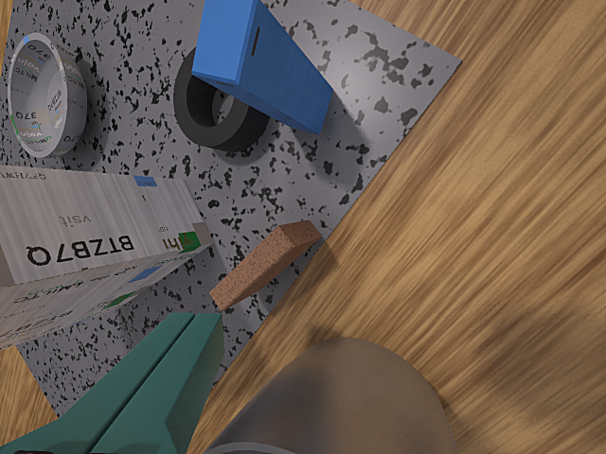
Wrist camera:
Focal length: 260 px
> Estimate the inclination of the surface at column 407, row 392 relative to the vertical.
About 6 degrees.
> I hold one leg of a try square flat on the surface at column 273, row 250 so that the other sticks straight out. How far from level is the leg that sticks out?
About 90 degrees.
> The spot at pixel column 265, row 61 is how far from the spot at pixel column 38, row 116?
About 25.8 centimeters.
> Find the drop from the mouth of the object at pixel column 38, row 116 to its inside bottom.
About 1.8 centimeters.
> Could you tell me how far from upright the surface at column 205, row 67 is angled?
About 90 degrees.
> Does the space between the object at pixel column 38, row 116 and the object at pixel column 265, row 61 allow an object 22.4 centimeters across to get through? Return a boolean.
False
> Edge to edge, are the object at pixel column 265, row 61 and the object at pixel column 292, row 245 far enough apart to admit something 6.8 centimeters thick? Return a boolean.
False
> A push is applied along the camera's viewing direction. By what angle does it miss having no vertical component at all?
About 65 degrees.
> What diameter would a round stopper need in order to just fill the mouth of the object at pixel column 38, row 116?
About 7.8 centimeters.
